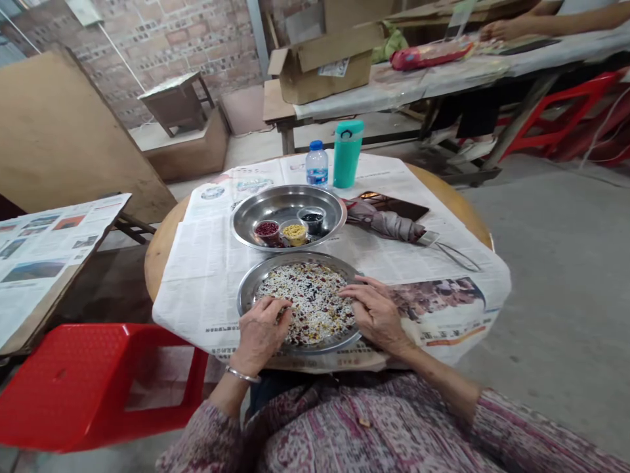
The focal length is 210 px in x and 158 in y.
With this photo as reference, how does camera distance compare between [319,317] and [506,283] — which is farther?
[506,283]

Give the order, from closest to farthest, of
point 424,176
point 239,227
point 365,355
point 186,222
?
point 365,355
point 239,227
point 186,222
point 424,176

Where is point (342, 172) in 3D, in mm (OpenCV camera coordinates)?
(69, -233, 627)

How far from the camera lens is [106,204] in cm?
82.7

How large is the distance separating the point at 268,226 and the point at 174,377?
3.059 feet

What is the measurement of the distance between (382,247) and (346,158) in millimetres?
306

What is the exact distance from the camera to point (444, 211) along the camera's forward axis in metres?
0.588

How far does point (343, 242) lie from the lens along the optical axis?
0.528 m

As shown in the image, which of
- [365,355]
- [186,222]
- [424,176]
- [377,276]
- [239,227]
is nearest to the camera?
[365,355]

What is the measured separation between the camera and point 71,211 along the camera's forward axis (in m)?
0.822

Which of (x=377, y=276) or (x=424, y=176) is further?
(x=424, y=176)

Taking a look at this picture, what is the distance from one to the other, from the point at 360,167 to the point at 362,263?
44.4 centimetres

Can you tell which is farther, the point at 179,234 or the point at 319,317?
the point at 179,234

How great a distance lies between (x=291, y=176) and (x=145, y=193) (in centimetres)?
120.3

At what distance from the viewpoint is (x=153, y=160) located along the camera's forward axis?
1.886 metres

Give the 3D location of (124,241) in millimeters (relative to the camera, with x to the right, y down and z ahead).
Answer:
(-1451, 52, 1314)

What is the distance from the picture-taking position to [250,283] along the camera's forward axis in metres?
0.423

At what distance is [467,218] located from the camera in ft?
1.909

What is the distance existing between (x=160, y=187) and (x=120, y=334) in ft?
4.080

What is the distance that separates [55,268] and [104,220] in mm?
314

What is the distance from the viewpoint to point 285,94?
97.6cm

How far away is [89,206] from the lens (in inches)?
32.74

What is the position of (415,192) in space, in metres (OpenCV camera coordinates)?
(0.249, -0.152, 0.642)
